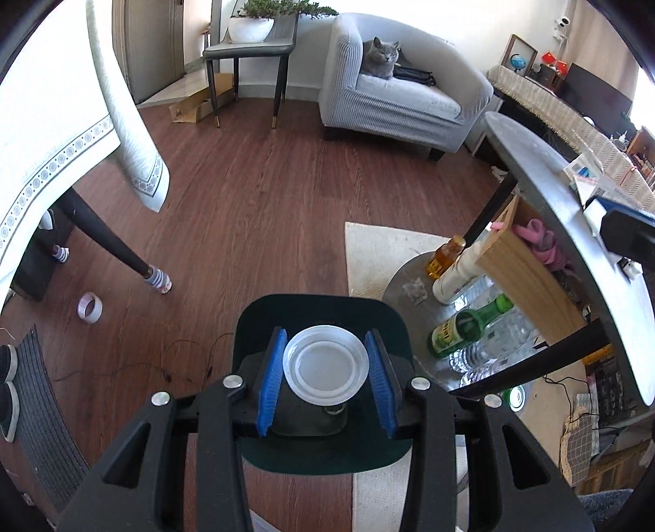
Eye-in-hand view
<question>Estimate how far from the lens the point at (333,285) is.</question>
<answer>About 66.3 cm.</answer>
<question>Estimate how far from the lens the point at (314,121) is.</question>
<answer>About 117.0 cm.</answer>
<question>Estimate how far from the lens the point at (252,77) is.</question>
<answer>About 118.0 cm.</answer>
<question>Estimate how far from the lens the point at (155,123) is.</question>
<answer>About 105.8 cm.</answer>
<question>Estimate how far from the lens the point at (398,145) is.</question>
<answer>About 115.7 cm.</answer>
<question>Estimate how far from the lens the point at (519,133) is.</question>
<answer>About 22.9 cm.</answer>
